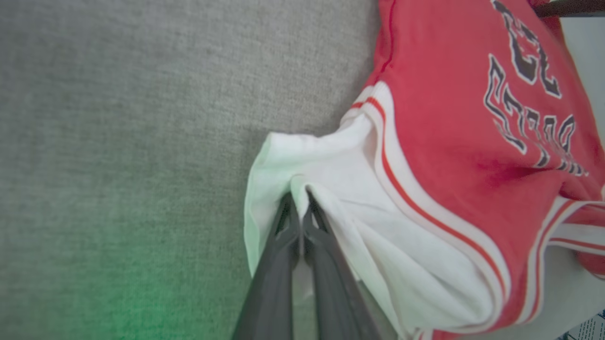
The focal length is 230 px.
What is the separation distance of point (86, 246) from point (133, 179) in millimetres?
25

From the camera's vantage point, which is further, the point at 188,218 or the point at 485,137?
the point at 485,137

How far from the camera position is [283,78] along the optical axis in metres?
0.09

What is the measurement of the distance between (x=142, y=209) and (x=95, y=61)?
1.99 inches

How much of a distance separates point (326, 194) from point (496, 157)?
4.63 inches

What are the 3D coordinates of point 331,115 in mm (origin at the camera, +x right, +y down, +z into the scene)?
(13, -19, 99)

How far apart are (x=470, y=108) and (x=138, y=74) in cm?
16.5

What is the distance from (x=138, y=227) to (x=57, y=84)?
5.1 cm

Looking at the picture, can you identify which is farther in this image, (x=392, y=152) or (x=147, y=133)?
(x=392, y=152)

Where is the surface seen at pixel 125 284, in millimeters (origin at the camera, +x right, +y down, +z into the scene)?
(-57, 41, 72)

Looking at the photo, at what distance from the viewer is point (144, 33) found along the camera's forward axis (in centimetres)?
7.8

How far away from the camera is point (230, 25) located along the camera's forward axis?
88 mm

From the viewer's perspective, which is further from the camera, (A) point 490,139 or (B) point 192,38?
(A) point 490,139

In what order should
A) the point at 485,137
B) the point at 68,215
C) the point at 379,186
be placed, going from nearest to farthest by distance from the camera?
1. the point at 68,215
2. the point at 379,186
3. the point at 485,137

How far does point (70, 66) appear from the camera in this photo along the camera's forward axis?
0.229 ft

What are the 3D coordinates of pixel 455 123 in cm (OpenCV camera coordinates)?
(8.5, -2.0, 12.6)

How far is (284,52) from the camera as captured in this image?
0.10 meters

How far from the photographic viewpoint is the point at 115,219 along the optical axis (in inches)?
2.83

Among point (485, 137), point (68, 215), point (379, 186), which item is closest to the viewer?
point (68, 215)

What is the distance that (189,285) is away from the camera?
0.08 metres

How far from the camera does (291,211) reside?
8.2 cm

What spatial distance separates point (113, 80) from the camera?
0.07m

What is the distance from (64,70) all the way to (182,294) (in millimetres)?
83
